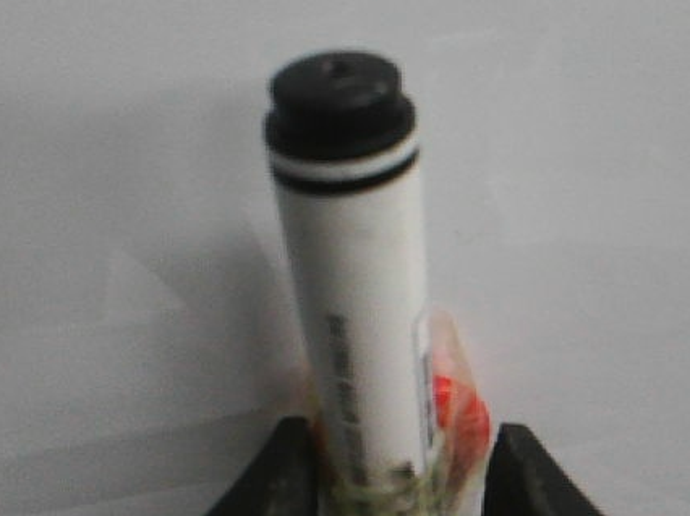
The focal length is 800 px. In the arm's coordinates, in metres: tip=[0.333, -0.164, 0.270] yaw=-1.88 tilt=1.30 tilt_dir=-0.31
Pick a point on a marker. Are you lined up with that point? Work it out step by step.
Marker: pixel (360, 319)
Where the gripper would land if lowered vertically: (404, 479)
Error right in the image ~ -0.006 m
Error up in the image ~ -0.007 m (measured parallel to the ground, though from here the point appears above the landing spot)
Image right, in the arm's axes = (cos(yaw), sin(yaw)) = (cos(-1.88), sin(-1.88)) = (-0.304, -0.953)
Image up, in the arm's axes = (-sin(yaw), cos(yaw)) = (0.953, -0.304)
Move = error right * image right + error up * image up = -0.006 * (-0.304, -0.953) + (-0.007) * (0.953, -0.304) = (-0.005, 0.008) m
Target = tip + move = (0.333, -0.164) + (-0.005, 0.008) = (0.328, -0.156) m
Length of the move = sqrt((-0.005)**2 + 0.008**2) = 0.009 m
Lined up (within 0.02 m)? 0.009 < 0.02, so yes
